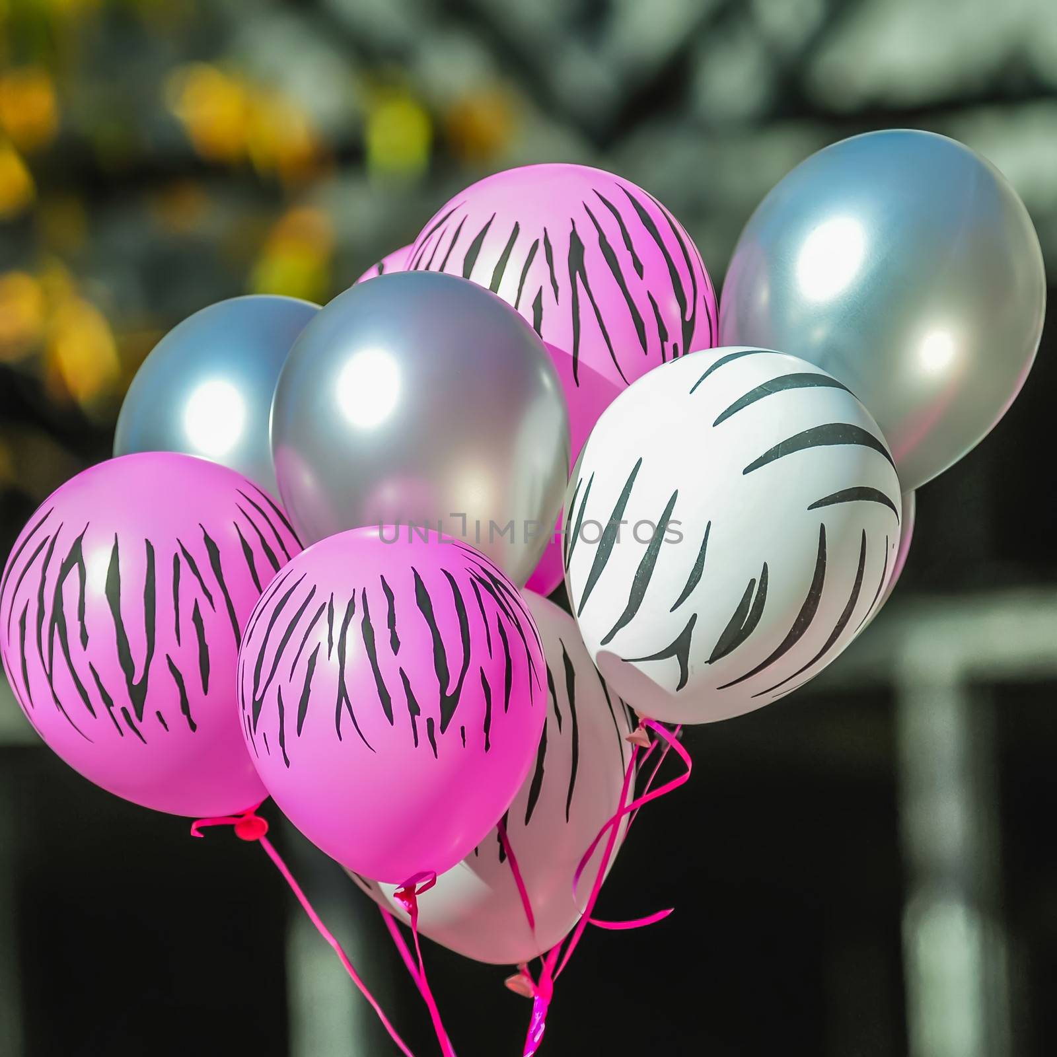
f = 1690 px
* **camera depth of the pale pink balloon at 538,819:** 1.48 meters.
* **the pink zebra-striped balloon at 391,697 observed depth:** 1.25 meters.
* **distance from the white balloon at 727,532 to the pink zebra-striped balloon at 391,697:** 0.28 meters.
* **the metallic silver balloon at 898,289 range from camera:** 1.38 meters.
